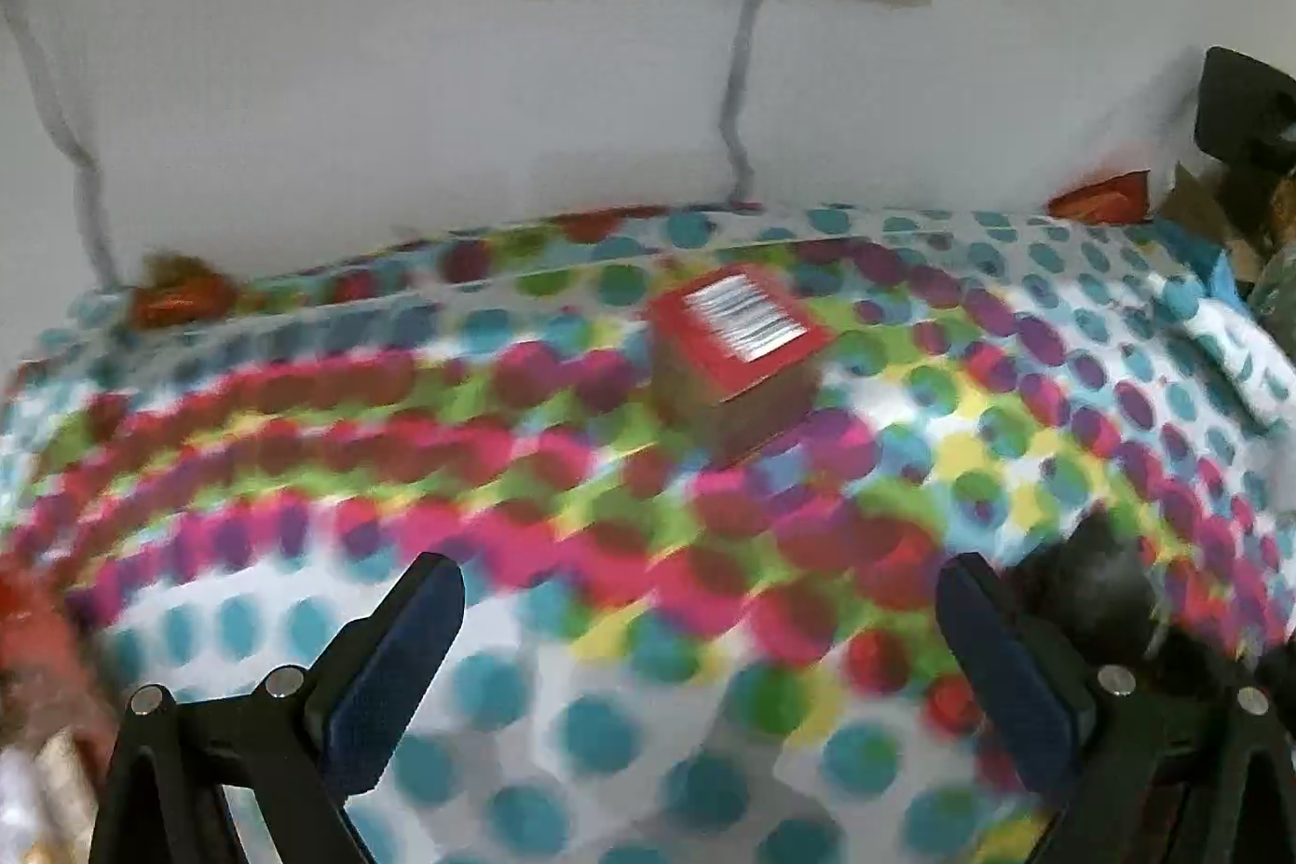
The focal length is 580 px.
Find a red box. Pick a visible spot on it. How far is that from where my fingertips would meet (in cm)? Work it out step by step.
Where the fingertips would meet: at (699, 544), depth ~ 13.1 cm
Red box: at (736, 348), depth ~ 16.7 cm
Ahead = object depth - fingertip depth = 16.7 - 13.1 = 3.6 cm
Right of the fingertips ~ 1.1 cm
Down from the fingertips ~ -4.8 cm
Straight-line distance = sqrt(ahead**2 + right**2 + down**2) = sqrt(3.6**2 + 1.1**2 + (-4.8)**2) = 6.1 cm
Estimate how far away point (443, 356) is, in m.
0.216
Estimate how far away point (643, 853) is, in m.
0.121
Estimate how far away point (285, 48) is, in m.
0.158
